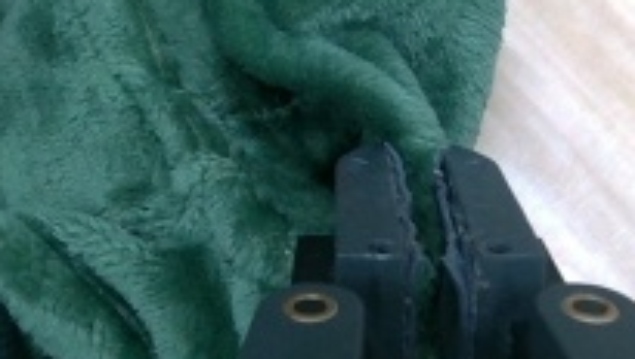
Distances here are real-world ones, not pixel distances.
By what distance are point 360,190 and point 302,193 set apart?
22mm

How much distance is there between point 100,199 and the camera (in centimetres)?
11.4

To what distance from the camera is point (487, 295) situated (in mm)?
75

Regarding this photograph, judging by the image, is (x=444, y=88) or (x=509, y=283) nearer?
(x=509, y=283)

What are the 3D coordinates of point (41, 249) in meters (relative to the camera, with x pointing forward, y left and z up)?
(0.108, 0.043, -0.011)

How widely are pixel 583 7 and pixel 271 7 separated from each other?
3.72 inches

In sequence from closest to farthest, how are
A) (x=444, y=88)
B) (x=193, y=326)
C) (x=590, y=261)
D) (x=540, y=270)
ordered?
(x=540, y=270), (x=193, y=326), (x=444, y=88), (x=590, y=261)

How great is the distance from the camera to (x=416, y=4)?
11.9 centimetres

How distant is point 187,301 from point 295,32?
48mm

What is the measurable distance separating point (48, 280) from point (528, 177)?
0.106 m

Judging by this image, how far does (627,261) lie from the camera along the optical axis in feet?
0.483

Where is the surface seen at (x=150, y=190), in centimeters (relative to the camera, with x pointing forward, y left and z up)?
(11.1, 2.7, -0.2)

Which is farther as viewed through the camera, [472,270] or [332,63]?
[332,63]

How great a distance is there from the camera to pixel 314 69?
0.107m

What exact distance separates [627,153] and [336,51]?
86 millimetres

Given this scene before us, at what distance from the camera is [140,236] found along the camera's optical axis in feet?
0.353

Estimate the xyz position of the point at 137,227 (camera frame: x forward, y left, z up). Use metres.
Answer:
(0.109, 0.028, -0.008)

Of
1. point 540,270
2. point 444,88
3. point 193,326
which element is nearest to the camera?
point 540,270

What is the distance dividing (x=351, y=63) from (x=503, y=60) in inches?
2.97

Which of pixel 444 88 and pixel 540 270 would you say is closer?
pixel 540 270

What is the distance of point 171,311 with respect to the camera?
0.327ft

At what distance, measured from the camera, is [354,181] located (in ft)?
0.303

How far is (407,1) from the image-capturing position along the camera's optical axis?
11.9 cm
